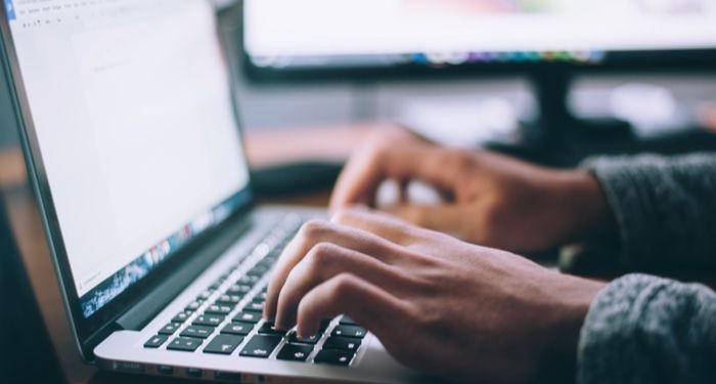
Please estimate how far the laptop keyboard located at 244,321 lies from the laptop hinge located at 181,278. Tell me briefly. Answer: approx 7.9 cm
Of the sweater cuff located at 626,206 and the laptop keyboard, which has the smaller depth? Answer in a sentence. Answer: The laptop keyboard sits closer.
